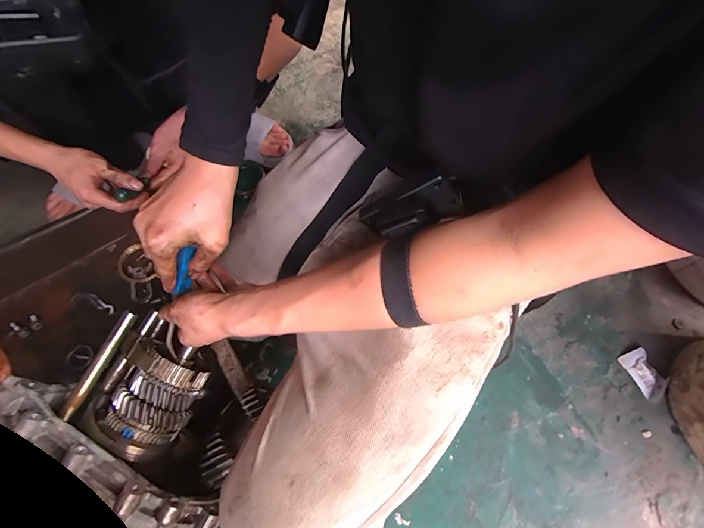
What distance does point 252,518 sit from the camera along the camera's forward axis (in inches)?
9.93

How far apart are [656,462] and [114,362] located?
777mm

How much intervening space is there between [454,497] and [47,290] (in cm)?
74.8

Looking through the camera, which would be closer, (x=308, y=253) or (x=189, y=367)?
(x=308, y=253)

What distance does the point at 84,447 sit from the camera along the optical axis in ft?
1.089

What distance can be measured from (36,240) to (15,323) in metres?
0.144

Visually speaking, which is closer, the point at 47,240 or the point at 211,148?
the point at 211,148

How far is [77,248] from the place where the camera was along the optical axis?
588mm

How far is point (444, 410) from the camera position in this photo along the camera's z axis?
0.876 ft

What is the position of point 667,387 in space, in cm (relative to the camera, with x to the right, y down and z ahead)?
(50.2, 19.6, 53.1)

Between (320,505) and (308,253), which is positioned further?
(308,253)

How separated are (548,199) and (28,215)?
0.952 m

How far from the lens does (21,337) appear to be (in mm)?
546

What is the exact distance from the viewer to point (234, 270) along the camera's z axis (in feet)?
1.500

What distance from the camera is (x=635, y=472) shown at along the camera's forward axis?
49.4cm

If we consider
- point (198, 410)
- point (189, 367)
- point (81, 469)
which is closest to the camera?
point (81, 469)

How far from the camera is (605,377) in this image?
1.820 ft

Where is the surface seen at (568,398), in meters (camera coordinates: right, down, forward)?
(0.349, 0.216, 0.537)

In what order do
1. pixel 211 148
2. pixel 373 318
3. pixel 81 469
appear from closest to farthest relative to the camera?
1. pixel 373 318
2. pixel 211 148
3. pixel 81 469

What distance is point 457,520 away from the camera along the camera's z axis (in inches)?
18.45

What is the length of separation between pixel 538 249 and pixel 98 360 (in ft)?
1.534

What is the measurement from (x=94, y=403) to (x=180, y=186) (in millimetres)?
303

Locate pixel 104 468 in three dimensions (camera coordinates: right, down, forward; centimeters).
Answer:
(-24.5, 20.3, 33.0)
